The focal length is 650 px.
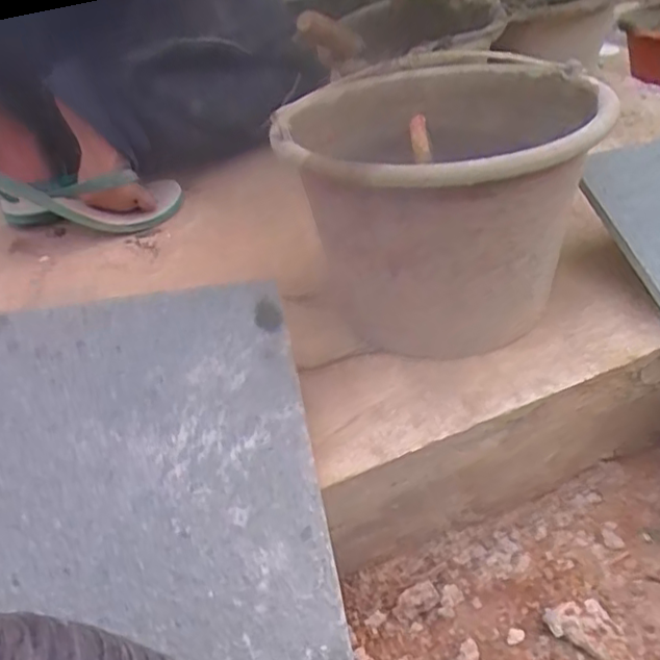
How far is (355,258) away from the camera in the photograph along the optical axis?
0.520m

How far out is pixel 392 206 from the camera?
1.480 feet

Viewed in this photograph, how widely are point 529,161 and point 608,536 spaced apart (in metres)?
0.344

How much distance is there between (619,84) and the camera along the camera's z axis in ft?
3.302

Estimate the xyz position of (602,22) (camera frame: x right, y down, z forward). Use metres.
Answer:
(0.369, -0.417, 0.881)

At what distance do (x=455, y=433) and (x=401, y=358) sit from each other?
96 mm

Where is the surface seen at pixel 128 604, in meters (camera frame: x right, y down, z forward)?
(-0.128, 0.174, 0.412)

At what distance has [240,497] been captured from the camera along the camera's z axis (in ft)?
1.474

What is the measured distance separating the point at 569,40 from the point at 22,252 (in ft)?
2.519

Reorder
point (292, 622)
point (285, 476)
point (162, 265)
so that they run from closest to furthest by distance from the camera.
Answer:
point (292, 622) → point (285, 476) → point (162, 265)

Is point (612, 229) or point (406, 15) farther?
point (406, 15)

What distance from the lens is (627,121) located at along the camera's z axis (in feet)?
3.078

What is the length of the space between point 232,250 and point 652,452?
1.615 ft

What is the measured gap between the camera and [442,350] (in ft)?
1.843

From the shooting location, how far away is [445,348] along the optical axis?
55.9 centimetres

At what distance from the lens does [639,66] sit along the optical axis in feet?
3.947

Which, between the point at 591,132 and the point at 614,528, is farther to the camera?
the point at 614,528

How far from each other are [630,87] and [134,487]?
940 mm

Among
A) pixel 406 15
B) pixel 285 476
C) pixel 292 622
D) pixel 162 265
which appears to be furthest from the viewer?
pixel 406 15

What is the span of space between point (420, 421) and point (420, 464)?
3.4 centimetres

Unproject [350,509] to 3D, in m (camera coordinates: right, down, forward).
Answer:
(0.016, 0.139, 0.504)

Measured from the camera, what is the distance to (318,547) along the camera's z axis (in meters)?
0.435

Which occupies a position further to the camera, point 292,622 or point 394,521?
point 394,521
